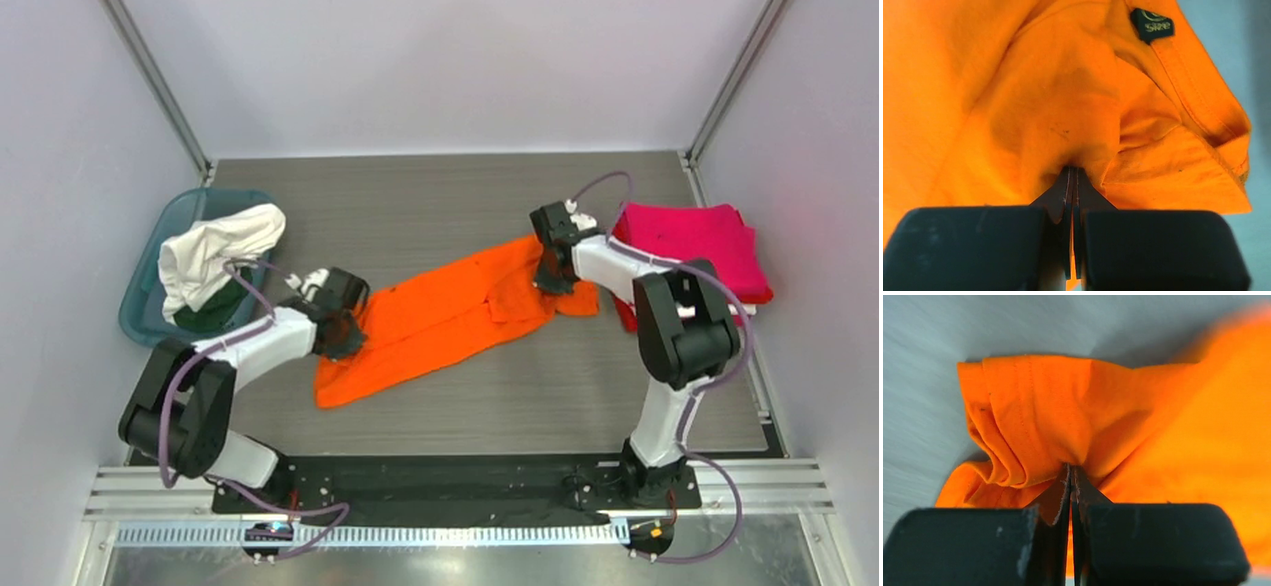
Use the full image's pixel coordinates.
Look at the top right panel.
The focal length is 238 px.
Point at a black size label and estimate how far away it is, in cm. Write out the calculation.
Location: (1151, 26)
Opposite edges: (1136, 28), (1166, 16)
Size in the image = sqrt((1166 - 1136)^2 + (28 - 16)^2) = 32 px
Real size ≈ 1.5 cm
Distance from the camera = focal length * real size / size in the image = 238 * 1.5 / 32 = 11.2 cm
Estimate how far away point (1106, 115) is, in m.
0.127
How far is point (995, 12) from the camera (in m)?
0.115
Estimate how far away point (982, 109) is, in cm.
14.0
